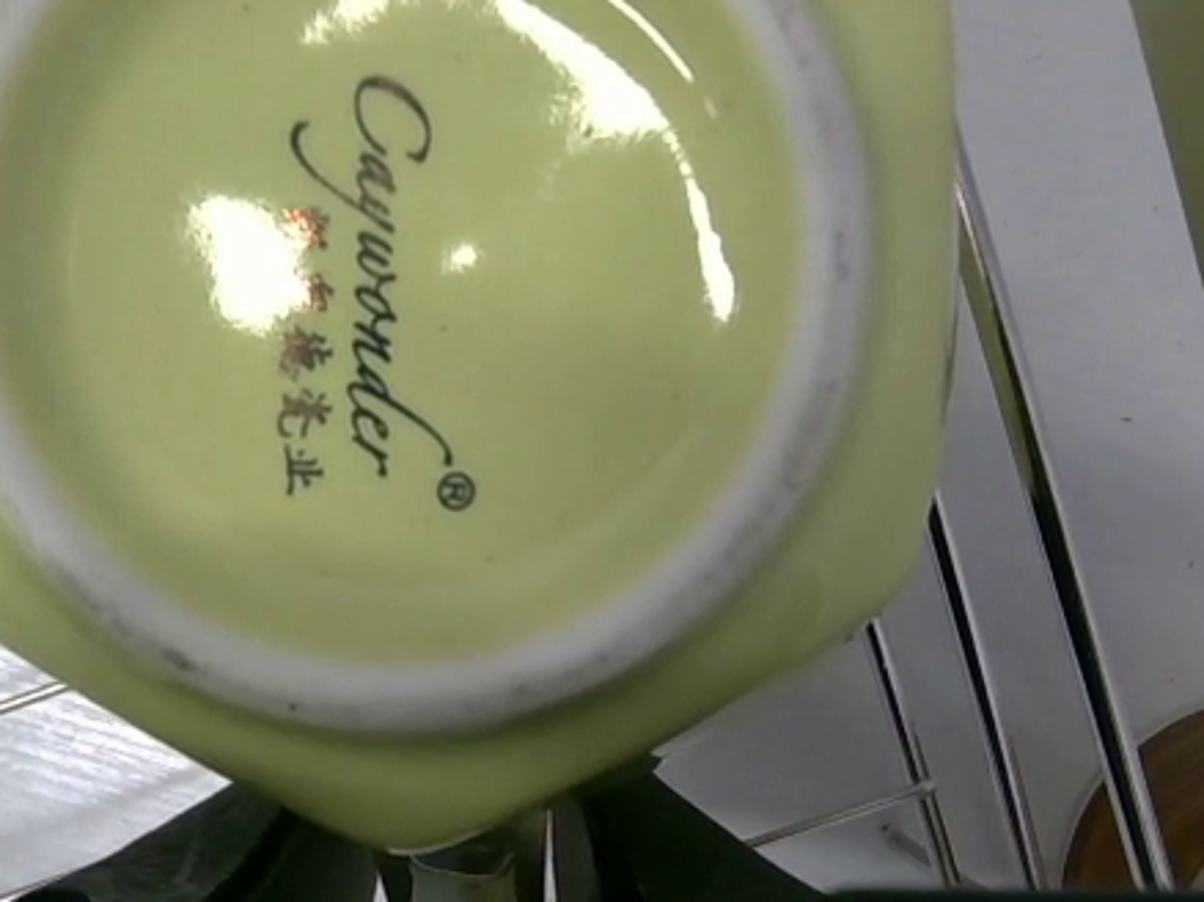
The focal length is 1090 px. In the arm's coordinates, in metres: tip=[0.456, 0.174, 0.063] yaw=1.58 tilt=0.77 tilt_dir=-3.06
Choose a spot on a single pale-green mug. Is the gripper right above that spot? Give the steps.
Single pale-green mug: at (427, 336)
Where the gripper would land: (494, 652)
Error right in the image ≈ 0.008 m (as if seen from straight overhead; perspective puts the point's pixel left of the landing spot)
Error up in the image ≈ 0.041 m
Image right, in the arm's axes = (cos(yaw), sin(yaw)) = (cos(1.58), sin(1.58)) = (-0.009, 1.000)
Image up, in the arm's axes = (-sin(yaw), cos(yaw)) = (-1.000, -0.009)
Move = error right × image right + error up × image up = 0.008 × (-0.009, 1.000) + 0.041 × (-1.000, -0.009) = (-0.041, 0.008) m
Target = tip + move = (0.456, 0.174) + (-0.041, 0.008) = (0.415, 0.182) m
Length of the move = √((-0.041)² + 0.008²) = 0.042 m
Lined up (within 0.02 m)? 0.042 ≥ 0.02, so no
